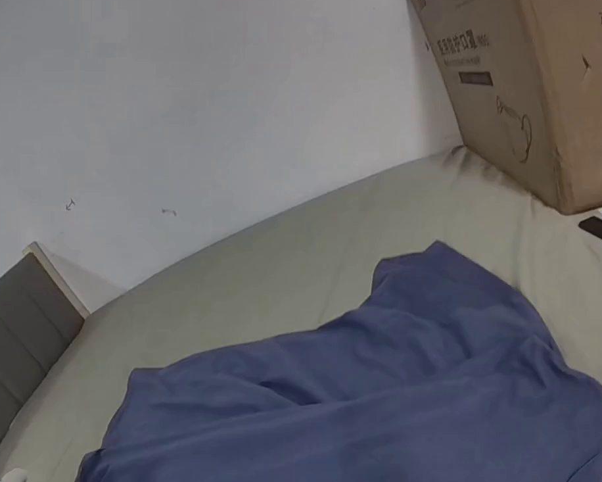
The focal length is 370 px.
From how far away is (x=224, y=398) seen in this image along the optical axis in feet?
1.407

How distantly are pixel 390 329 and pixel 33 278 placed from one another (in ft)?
4.493

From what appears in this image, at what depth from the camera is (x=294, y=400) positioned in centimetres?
37.8

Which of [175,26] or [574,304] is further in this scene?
[175,26]

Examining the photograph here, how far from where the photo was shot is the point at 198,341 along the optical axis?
0.637 m

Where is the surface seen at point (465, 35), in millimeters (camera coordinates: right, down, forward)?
(306, -431, 646)

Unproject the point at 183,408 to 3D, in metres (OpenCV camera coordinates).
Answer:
(-0.166, 0.219, 0.460)

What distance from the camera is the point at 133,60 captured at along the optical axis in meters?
1.028

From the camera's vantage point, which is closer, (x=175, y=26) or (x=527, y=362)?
(x=527, y=362)

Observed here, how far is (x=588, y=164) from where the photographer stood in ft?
1.495

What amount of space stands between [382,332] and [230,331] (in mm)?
303

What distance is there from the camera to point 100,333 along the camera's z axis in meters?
1.040

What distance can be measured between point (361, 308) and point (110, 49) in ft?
3.685

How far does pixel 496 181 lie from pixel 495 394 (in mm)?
551

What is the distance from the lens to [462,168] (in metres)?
0.848

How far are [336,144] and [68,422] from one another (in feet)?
3.266

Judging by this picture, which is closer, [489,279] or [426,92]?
[489,279]

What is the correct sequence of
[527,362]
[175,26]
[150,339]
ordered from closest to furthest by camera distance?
1. [527,362]
2. [150,339]
3. [175,26]

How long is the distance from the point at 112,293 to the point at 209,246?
1.566 ft

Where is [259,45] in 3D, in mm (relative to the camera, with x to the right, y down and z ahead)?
(-124, -566, 1003)

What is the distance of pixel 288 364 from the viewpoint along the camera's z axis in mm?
431

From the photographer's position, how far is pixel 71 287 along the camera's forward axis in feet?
4.462

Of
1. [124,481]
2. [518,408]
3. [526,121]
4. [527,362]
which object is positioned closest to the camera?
[518,408]
